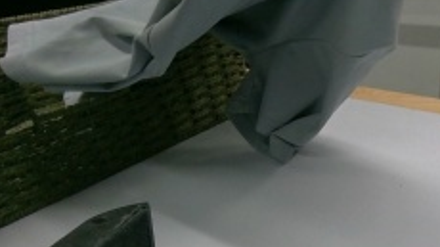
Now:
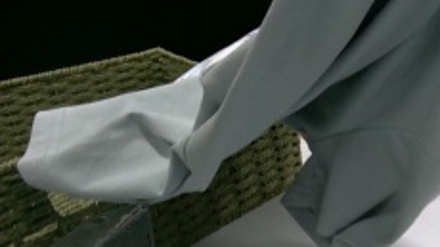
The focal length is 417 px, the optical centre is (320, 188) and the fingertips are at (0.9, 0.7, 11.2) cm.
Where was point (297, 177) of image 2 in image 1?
[239, 87]
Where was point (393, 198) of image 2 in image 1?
[318, 100]
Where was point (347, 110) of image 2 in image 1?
[279, 24]
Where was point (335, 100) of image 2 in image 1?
[271, 17]
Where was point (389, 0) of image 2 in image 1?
out of view
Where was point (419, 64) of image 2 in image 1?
out of view
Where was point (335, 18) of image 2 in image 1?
out of view
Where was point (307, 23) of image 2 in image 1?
out of view
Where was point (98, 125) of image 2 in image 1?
[64, 29]
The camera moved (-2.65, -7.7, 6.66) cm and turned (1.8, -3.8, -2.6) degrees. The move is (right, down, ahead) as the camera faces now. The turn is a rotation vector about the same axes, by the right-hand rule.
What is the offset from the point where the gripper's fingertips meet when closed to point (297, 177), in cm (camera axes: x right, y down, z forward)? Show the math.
In image 1: (239, 87)
Lens distortion: small
With the camera's turn undone = (239, 87) rotated by (-1.8, 3.8, 2.6) degrees = (272, 99)
Shift in y = 99 - 177 = -78 px
Pixels from centre = 99 - 188 = -89 px
Depth = (focal length · move down - pixels from centre · move ahead) / shift = (417 · (-7.7) - (-89) · 6.66) / (-78) = (-3210.9 - (-592.74)) / (-78) = -2618.16 / (-78) = 33.6 cm
Right of the camera = (x - centre x) · depth / focal length = (297 - 320) · 33.6 / 417 = -1.9 cm
Down from the camera = (y - centre y) · depth / focal length = (177 - 188) · 33.6 / 417 = -0.9 cm
Offset = (right, down, depth) - fingertips = (-1.9, -0.9, 33.6) - (0.9, 0.7, 11.2) = (-2.8, -1.6, 22.4) cm
Would the fingertips close on that exact spot? no
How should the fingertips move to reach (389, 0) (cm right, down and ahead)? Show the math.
In image 1: out of view, so can't triangulate
Depth ≈ 21.0 cm
Right of the camera = (x - centre x) · depth / focal length = (389 - 320) · 21.0 / 417 = 3.5 cm
Down from the camera = (y - centre y) · depth / focal length = (0 - 188) · 21.0 / 417 = -9.5 cm
Offset = (right, down, depth) - fingertips = (3.5, -9.5, 21.0) - (0.9, 0.7, 11.2) = (2.6, -10.2, 9.8) cm
Would the fingertips close on that exact spot? no
